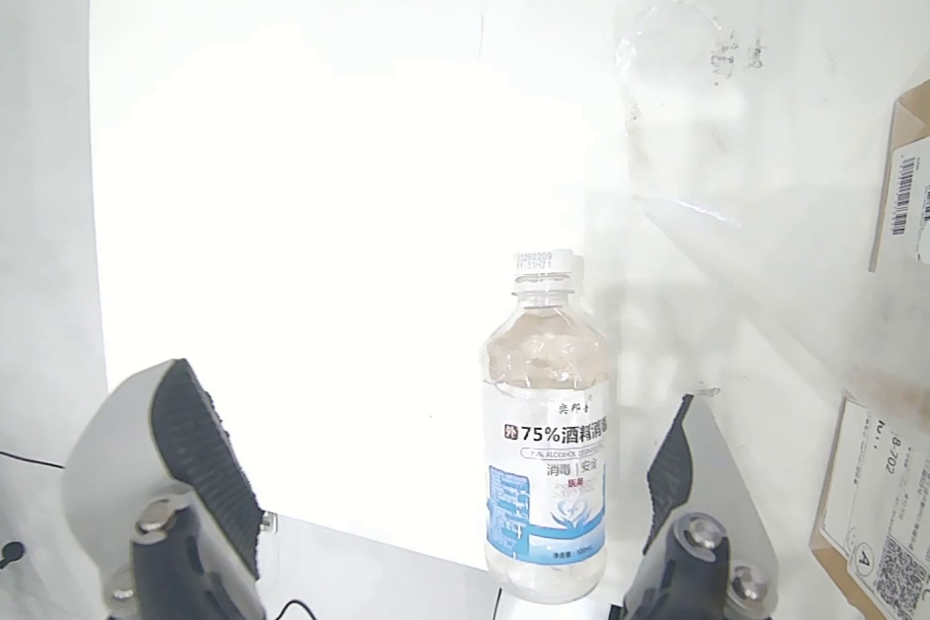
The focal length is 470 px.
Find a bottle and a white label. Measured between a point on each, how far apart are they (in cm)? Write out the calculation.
Bottle: at (548, 363), depth ≈ 21.9 cm
White label: at (543, 439), depth ≈ 22.1 cm
Gap across the image ≈ 3.5 cm
Depth gap = 22.1 - 21.9 = 0.2 cm
Total distance = √(gap across the image² + depth gap²) = √(3.5² + 0.2²) = 3.5 cm
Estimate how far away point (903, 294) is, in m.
0.21
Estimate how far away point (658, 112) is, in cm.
23.0
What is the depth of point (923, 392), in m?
0.19
